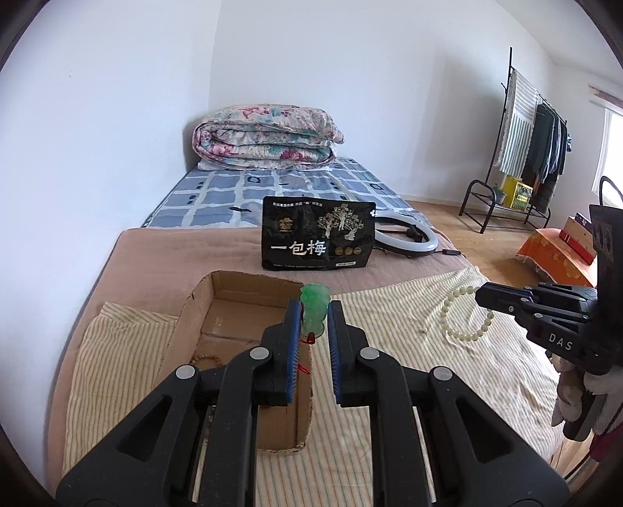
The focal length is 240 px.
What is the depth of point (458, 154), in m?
1.779
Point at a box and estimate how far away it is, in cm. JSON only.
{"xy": [224, 319], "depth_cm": 35.6}
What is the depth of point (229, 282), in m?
0.380
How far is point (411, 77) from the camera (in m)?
1.368
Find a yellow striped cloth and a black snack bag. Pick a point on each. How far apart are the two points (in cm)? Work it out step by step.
Yellow striped cloth: at (124, 344), depth: about 26.7 cm
Black snack bag: at (306, 233), depth: about 47.6 cm
Gap across the image: about 33.4 cm
Depth gap = 47.6 - 26.7 = 20.9 cm
Straight-line distance = sqrt(gap across the image^2 + depth gap^2) = sqrt(33.4^2 + 20.9^2) = 39.4 cm
